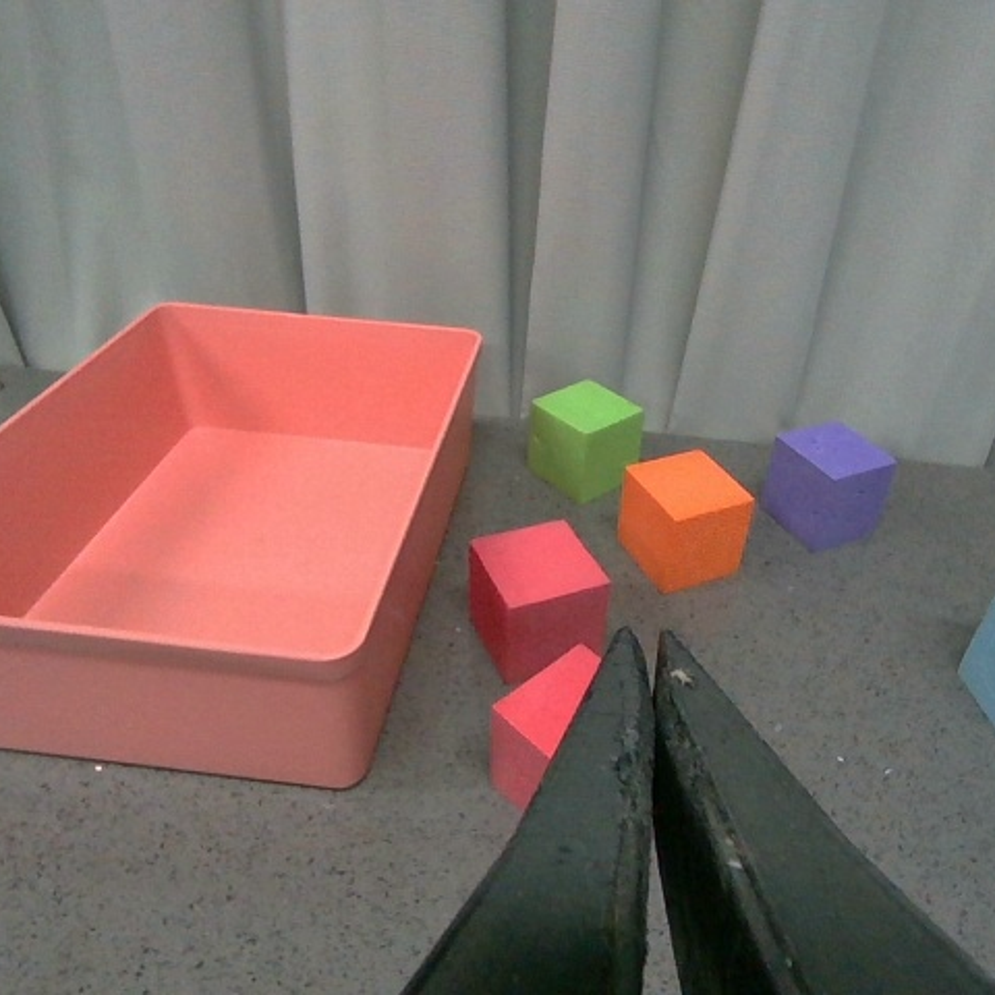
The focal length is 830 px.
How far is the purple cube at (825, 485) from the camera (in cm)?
59.9
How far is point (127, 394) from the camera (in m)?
0.558
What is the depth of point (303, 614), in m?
0.488
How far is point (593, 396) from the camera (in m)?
0.615
